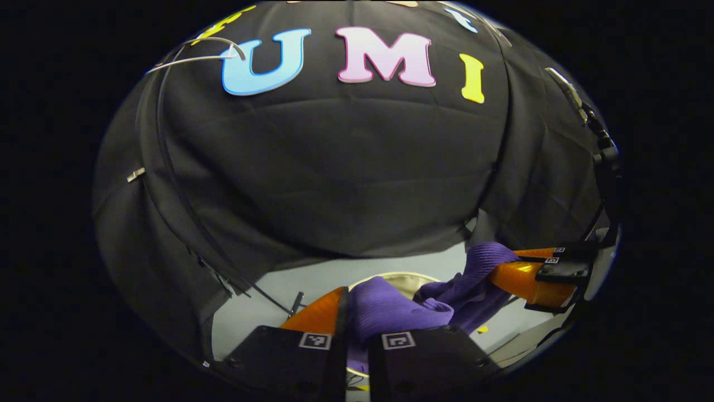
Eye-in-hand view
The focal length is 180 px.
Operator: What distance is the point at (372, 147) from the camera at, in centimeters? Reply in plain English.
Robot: The depth is 55.1 cm.
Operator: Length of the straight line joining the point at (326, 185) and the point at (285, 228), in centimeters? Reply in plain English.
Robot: About 26.5 cm, straight-line.
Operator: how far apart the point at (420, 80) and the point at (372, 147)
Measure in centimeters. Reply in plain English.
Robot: 32.5 cm or so.
